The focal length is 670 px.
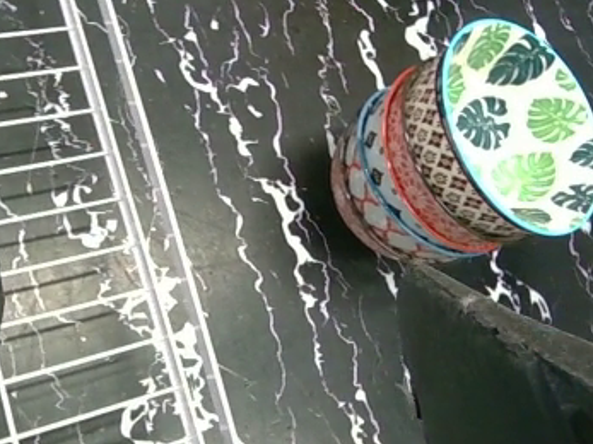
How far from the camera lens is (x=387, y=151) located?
37.5 centimetres

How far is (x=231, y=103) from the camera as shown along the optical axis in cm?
45.3

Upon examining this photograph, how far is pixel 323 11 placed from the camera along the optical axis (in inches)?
19.90

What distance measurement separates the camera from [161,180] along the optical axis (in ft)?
0.993

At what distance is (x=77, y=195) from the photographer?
1.287 ft

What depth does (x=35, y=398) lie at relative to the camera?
1.169 feet

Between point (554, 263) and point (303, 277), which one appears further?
point (554, 263)

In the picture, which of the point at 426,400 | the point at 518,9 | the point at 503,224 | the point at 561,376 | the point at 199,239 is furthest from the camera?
the point at 518,9

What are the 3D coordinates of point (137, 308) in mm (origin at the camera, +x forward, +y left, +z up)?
(393, 95, -51)

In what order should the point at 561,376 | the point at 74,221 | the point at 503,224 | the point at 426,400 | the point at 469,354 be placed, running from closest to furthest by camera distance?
the point at 561,376
the point at 469,354
the point at 426,400
the point at 503,224
the point at 74,221

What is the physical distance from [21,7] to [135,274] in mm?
185

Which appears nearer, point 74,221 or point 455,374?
point 455,374

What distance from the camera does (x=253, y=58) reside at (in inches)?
18.47

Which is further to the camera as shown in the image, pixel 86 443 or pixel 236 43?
pixel 236 43

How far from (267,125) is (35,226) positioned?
0.171 metres

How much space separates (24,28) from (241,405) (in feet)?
0.889

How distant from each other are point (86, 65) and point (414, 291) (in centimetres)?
27.6

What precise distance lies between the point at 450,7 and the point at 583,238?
213 mm

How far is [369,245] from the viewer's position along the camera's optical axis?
0.431m

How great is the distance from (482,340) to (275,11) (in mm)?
418

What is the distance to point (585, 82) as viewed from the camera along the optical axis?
0.609 m

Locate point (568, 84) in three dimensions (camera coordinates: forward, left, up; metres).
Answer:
(0.409, -0.157, 0.081)

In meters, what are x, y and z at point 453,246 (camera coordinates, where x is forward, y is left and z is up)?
(0.391, -0.086, -0.013)
